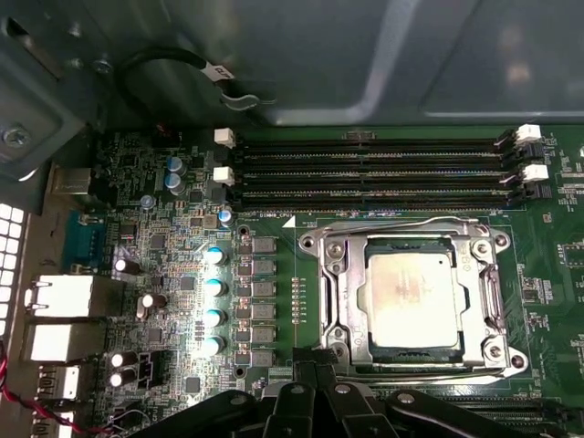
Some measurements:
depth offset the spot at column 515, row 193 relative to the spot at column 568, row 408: 2.5 cm
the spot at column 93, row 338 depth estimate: 16.0 cm
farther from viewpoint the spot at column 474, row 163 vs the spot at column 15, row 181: The spot at column 474, row 163
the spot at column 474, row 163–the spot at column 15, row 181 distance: 20.7 cm
